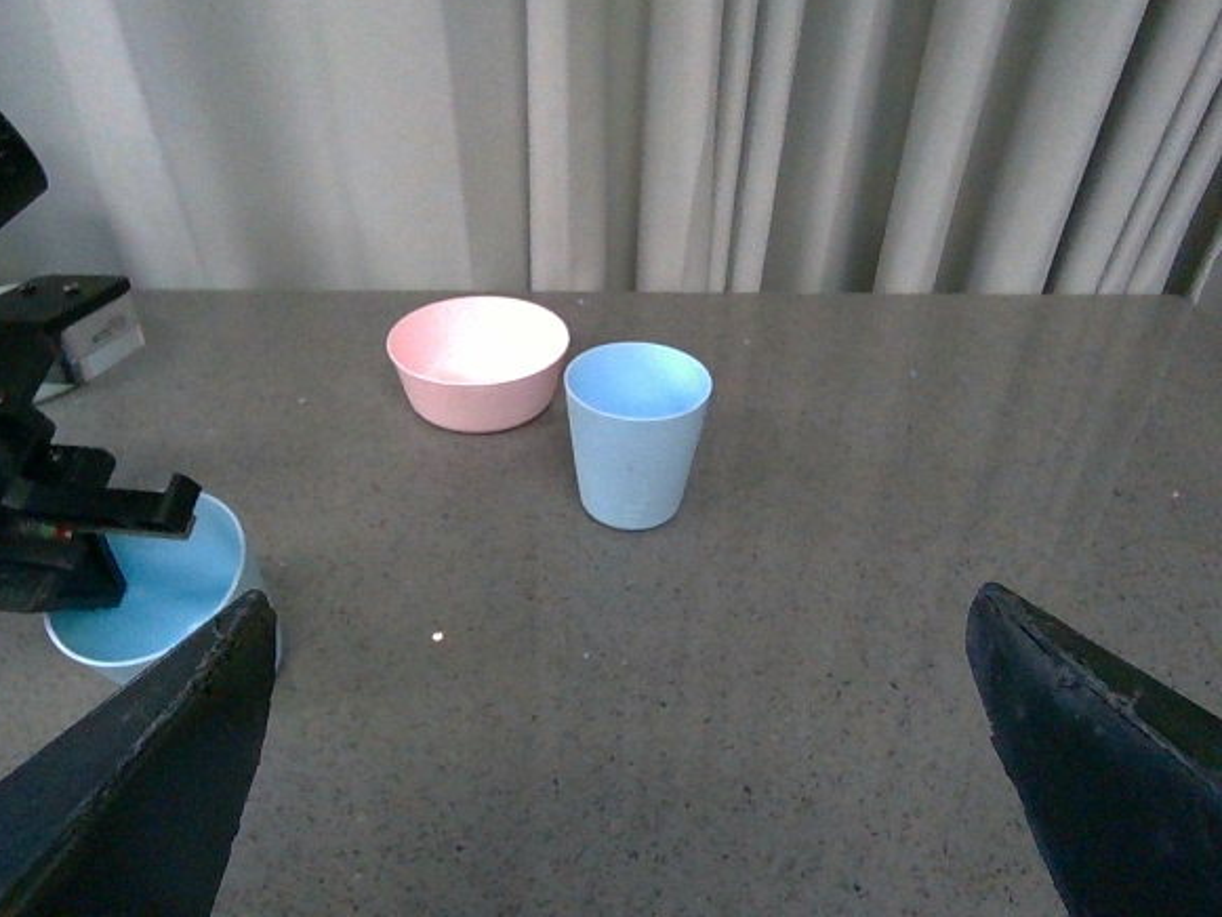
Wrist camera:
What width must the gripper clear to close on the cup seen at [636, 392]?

0.069 m

